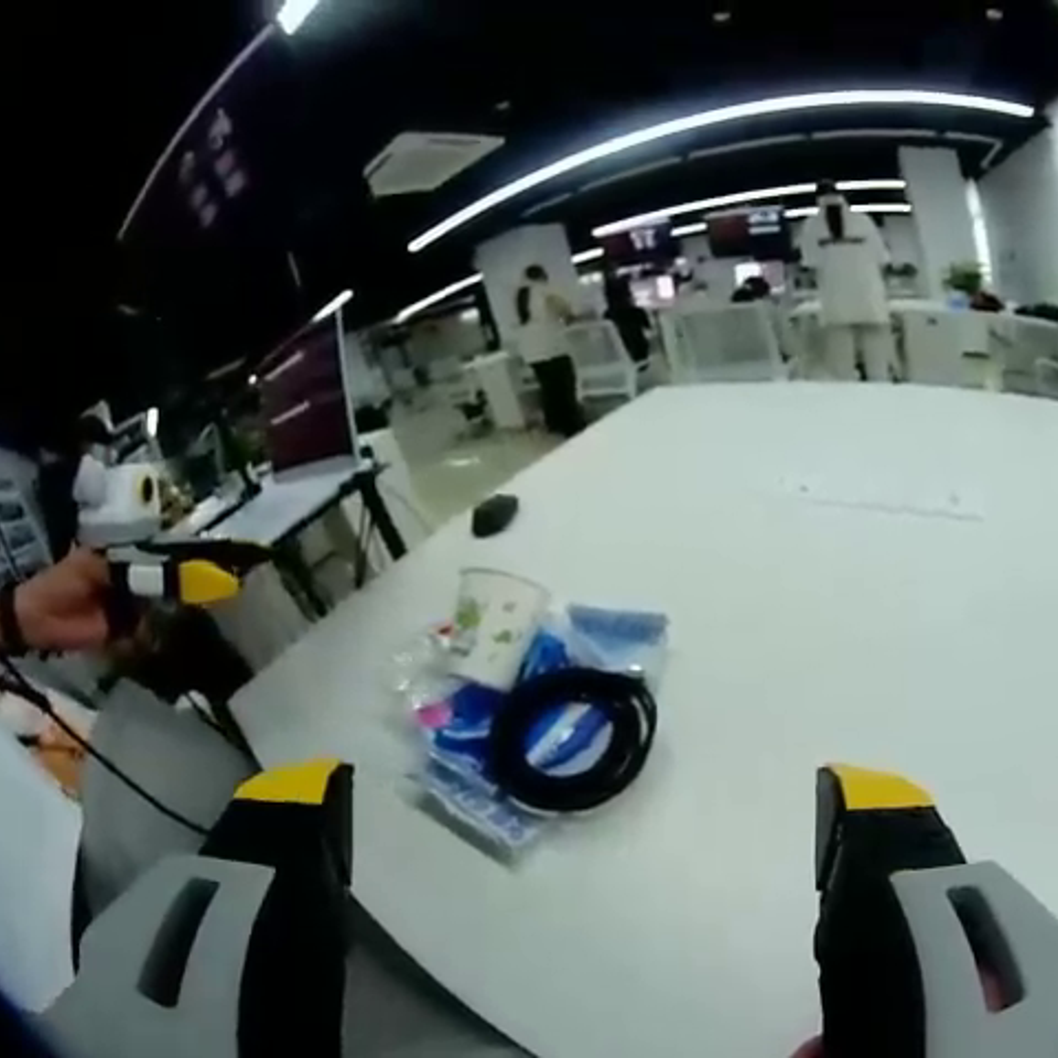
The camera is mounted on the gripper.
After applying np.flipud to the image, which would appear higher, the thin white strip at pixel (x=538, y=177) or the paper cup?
The paper cup.
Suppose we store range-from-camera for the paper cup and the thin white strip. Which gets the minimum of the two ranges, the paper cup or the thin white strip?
The paper cup.
